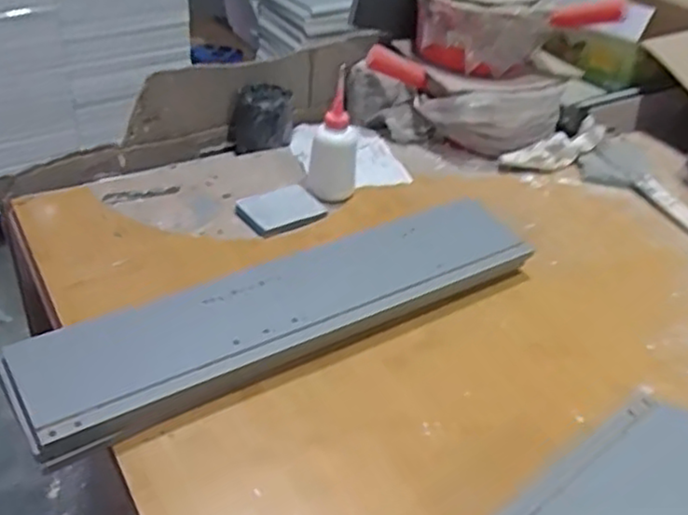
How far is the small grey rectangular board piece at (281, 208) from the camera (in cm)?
87.5
